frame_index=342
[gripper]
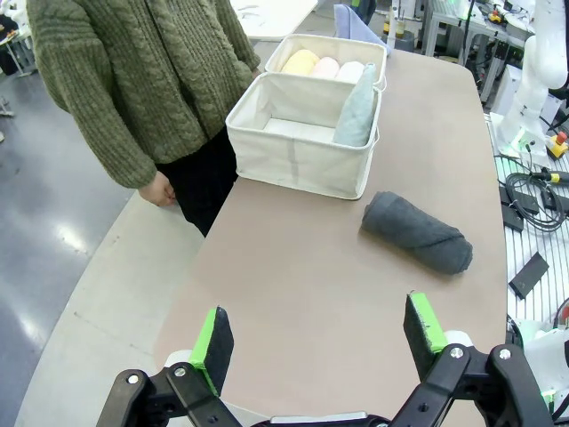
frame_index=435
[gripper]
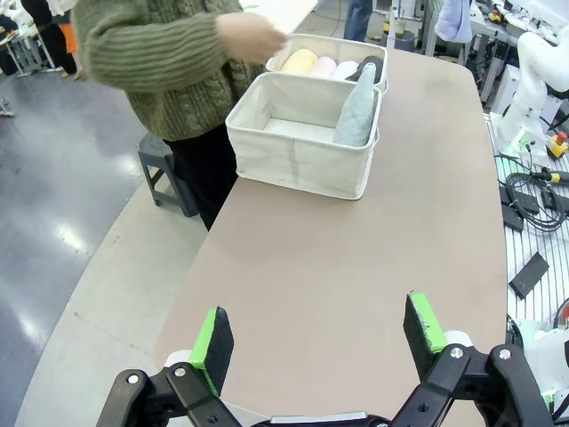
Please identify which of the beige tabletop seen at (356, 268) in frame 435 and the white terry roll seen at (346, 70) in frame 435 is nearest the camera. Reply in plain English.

In the comparison between the beige tabletop seen at (356, 268) in frame 435 and the white terry roll seen at (346, 70) in frame 435, the closer to the camera is the beige tabletop.

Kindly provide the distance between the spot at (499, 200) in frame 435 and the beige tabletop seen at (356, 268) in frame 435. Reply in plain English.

The actual distance between the spot at (499, 200) in frame 435 and the beige tabletop seen at (356, 268) in frame 435 is close to 0.394 metres.

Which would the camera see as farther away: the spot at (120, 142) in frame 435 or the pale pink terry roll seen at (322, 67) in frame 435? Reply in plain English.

Of the spot at (120, 142) in frame 435 and the pale pink terry roll seen at (322, 67) in frame 435, the one sitting further away is the spot at (120, 142) in frame 435.

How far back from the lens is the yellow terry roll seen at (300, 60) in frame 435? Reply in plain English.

As far as I can tell, the yellow terry roll seen at (300, 60) in frame 435 is 0.820 metres from the camera.

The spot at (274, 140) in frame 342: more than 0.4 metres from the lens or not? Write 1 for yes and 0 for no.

1

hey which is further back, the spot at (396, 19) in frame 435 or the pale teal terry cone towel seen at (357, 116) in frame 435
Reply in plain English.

Of the spot at (396, 19) in frame 435 and the pale teal terry cone towel seen at (357, 116) in frame 435, the one with the larger depth is the spot at (396, 19) in frame 435.

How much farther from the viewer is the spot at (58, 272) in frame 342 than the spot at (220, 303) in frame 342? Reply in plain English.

The offset in depth of the spot at (58, 272) in frame 342 relative to the spot at (220, 303) in frame 342 is 1.021 metres.

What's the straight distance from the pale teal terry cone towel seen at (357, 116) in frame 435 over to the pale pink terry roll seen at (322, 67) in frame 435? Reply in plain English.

Taking depth into account, the pale teal terry cone towel seen at (357, 116) in frame 435 and the pale pink terry roll seen at (322, 67) in frame 435 are 0.303 metres apart.

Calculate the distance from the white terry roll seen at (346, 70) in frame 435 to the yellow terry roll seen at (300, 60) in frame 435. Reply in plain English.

The real-world distance between the white terry roll seen at (346, 70) in frame 435 and the yellow terry roll seen at (300, 60) in frame 435 is approximately 0.133 metres.

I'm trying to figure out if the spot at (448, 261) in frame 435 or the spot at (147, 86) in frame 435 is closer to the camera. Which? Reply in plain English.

Checking the spot at (448, 261) in frame 435 against the spot at (147, 86) in frame 435, the one with less depth is the spot at (147, 86) in frame 435.

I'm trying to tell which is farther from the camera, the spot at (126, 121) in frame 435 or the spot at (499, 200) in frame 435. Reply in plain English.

Of the spot at (126, 121) in frame 435 and the spot at (499, 200) in frame 435, the camera is farther from the spot at (126, 121) in frame 435.

